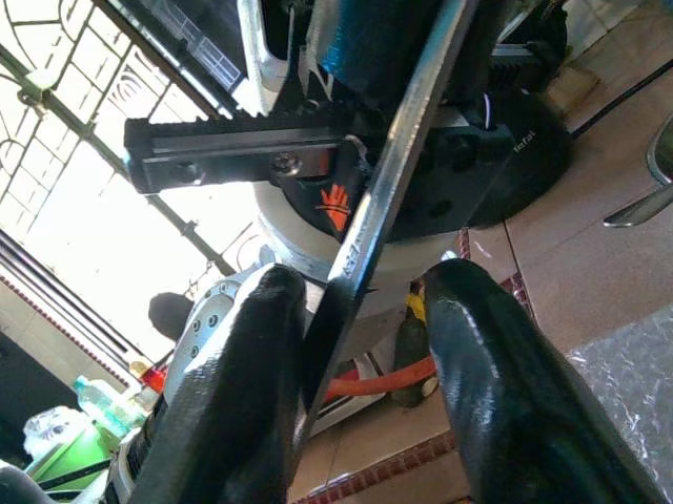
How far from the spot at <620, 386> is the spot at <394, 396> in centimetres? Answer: 37.3 cm
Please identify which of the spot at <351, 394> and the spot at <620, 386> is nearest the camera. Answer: the spot at <620, 386>
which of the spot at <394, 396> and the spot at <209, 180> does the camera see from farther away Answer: the spot at <394, 396>
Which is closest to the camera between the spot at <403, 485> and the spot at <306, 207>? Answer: the spot at <306, 207>
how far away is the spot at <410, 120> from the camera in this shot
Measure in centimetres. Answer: 7.0 cm
